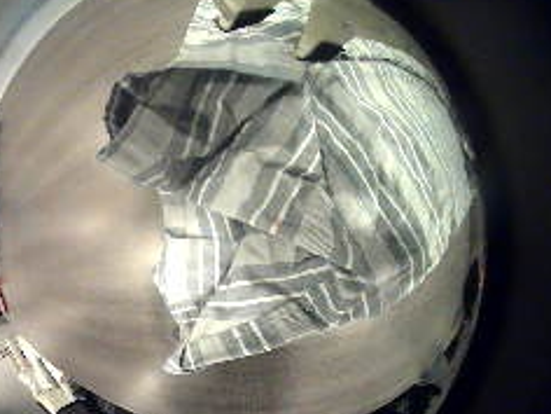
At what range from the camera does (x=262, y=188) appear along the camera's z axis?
0.379 ft

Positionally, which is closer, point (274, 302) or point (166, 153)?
point (166, 153)

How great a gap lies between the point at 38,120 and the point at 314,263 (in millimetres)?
477

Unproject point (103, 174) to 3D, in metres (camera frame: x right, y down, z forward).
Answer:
(-0.181, -0.049, 0.132)

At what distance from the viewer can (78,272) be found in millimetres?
119

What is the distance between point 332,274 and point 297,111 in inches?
4.38

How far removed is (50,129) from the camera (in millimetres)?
112

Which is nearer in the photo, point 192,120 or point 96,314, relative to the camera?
point 192,120

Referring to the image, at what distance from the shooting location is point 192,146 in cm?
10.3

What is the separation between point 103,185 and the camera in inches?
5.18

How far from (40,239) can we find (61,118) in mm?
224

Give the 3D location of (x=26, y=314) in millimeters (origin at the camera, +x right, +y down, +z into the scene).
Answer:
(-610, 285, 62)

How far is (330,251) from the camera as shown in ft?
0.349

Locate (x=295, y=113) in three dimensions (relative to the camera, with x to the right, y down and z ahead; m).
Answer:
(0.020, -0.068, 0.135)

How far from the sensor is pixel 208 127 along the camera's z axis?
0.369ft

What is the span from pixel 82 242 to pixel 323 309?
269 mm

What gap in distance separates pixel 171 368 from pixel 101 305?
150 millimetres

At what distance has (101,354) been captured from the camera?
0.118 meters

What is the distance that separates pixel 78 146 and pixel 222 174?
0.214 metres

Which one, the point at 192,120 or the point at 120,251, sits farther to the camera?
the point at 120,251

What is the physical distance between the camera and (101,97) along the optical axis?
132 millimetres
